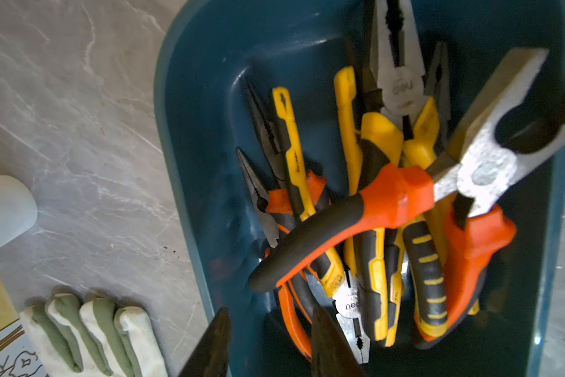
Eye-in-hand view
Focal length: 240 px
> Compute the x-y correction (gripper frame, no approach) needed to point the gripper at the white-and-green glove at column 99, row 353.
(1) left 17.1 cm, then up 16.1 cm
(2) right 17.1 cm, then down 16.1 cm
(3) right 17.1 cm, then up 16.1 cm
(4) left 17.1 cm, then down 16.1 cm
4
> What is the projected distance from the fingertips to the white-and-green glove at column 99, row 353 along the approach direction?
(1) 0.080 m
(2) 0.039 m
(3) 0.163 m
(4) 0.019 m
1
